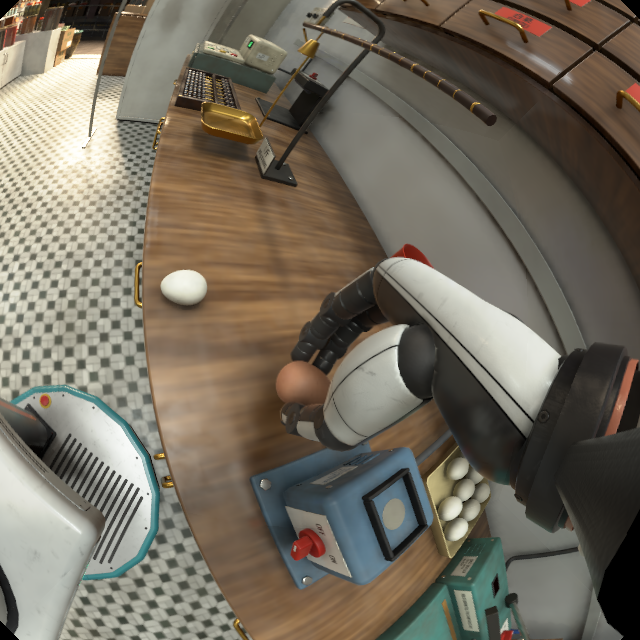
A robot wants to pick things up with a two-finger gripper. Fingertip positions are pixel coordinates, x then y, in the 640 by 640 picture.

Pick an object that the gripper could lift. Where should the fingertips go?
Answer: [[153, 287], [210, 297]]

